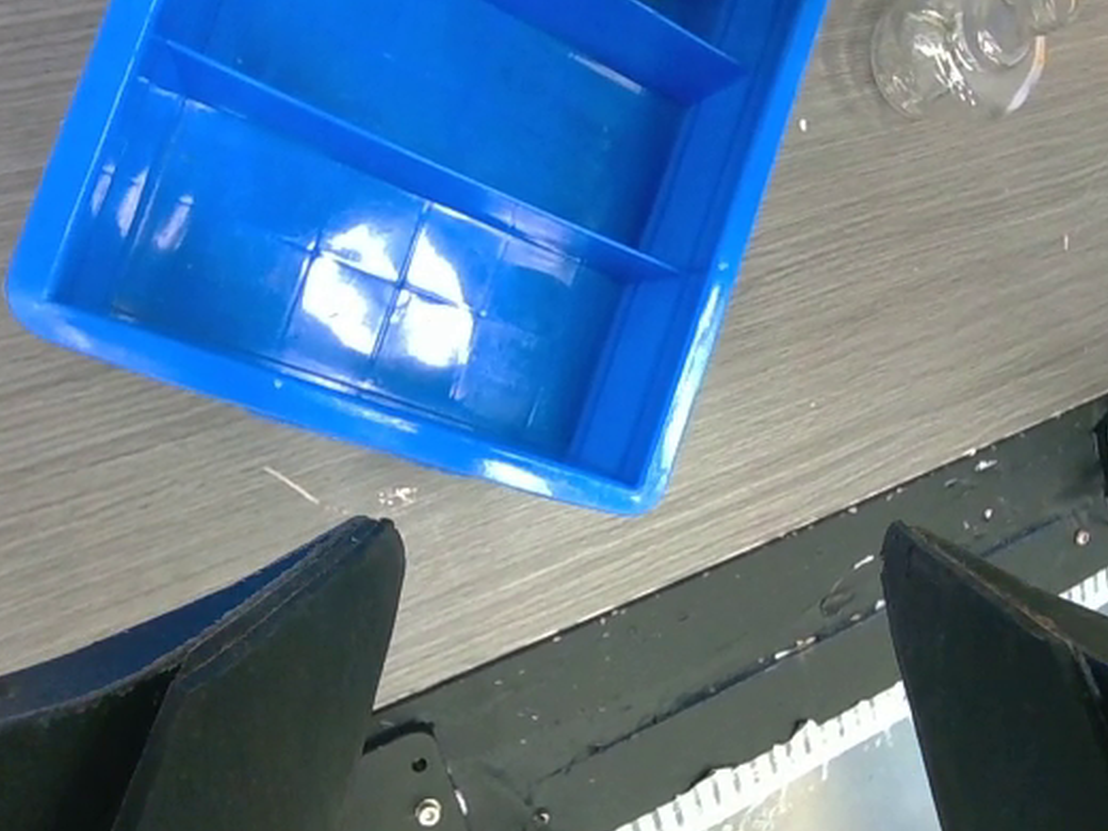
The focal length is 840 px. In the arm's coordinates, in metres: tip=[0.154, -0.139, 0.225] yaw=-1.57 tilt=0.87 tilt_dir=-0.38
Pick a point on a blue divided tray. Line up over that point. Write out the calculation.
Blue divided tray: at (403, 184)
Spot straight below the gripper: (480, 454)
Error right in the image ≈ -0.012 m
Error up in the image ≈ 0.097 m
Image right, in the arm's axes = (cos(yaw), sin(yaw)) = (cos(-1.57), sin(-1.57)) = (0.001, -1.000)
Image up, in the arm's axes = (-sin(yaw), cos(yaw)) = (1.000, 0.001)
Move = error right × image right + error up × image up = -0.012 × (0.001, -1.000) + 0.097 × (1.000, 0.001) = (0.097, 0.012) m
New position = tip + move = (0.154, -0.139) + (0.097, 0.012) = (0.251, -0.127) m
Distance to move = √(0.097² + 0.012²) = 0.098 m
Lined up before moving (within 0.02 m)? 0.098 ≥ 0.02, so no
